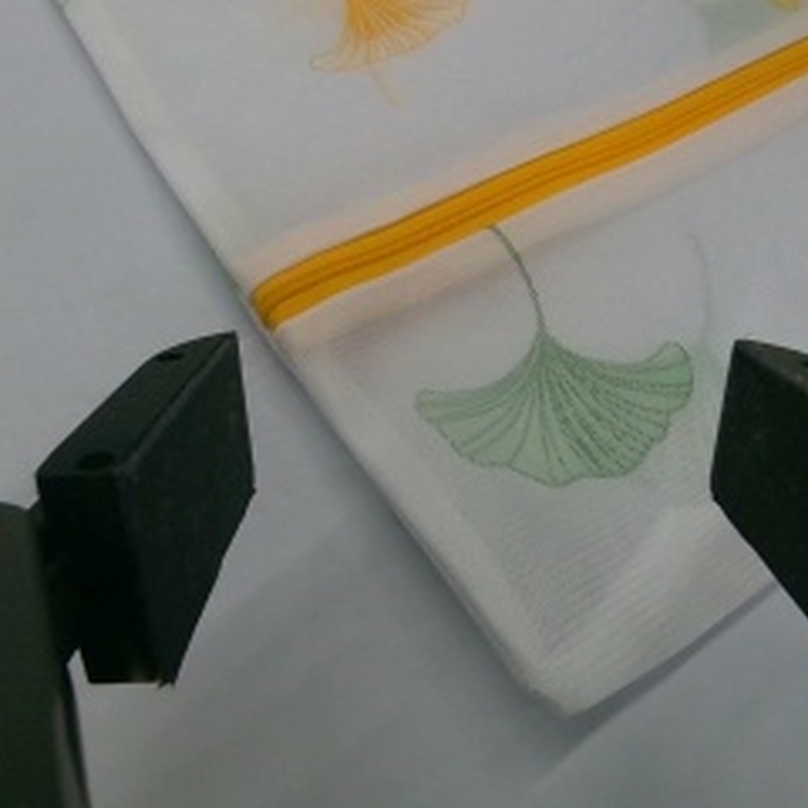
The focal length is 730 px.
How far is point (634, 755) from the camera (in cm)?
14.0
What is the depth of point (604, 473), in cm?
16.3
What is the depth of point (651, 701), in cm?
14.5
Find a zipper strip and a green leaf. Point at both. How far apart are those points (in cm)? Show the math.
Zipper strip: pixel (388, 247), depth ≈ 17.7 cm
Green leaf: pixel (567, 422), depth ≈ 16.8 cm
Offset across the image ≈ 5.9 cm
Depth offset = 17.7 - 16.8 = 0.9 cm
Total distance = √(offset across the image² + depth offset²) = √(5.9² + 0.9²) = 6.0 cm
